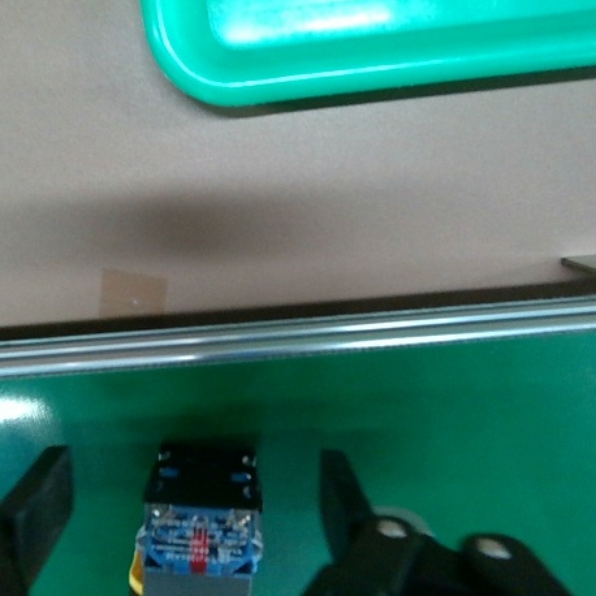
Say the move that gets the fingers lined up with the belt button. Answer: right 1 mm, down 9 mm
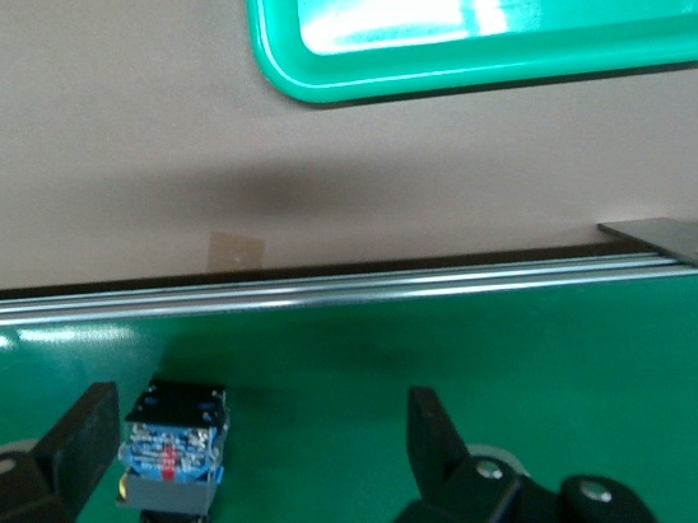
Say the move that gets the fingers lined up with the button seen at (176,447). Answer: left 33 mm, down 21 mm
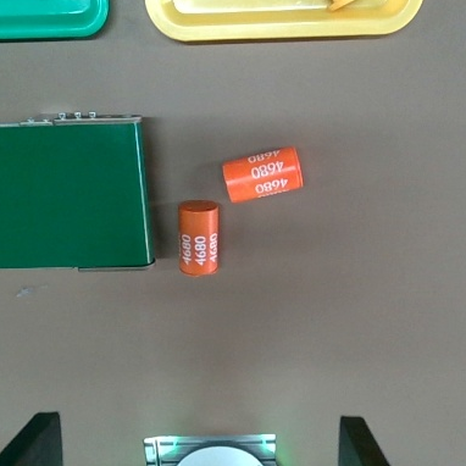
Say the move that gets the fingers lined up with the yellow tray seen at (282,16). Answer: right 60 mm, up 260 mm
